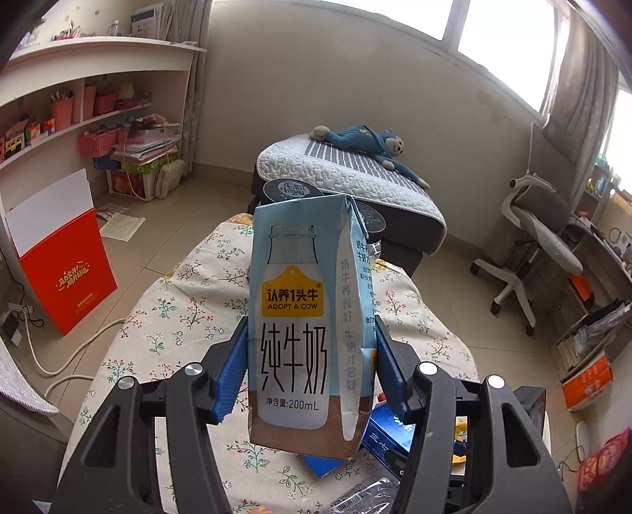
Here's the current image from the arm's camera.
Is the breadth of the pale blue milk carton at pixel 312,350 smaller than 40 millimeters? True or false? False
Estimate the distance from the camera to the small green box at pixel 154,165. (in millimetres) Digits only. 859
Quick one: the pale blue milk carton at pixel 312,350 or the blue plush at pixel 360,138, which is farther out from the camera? blue plush
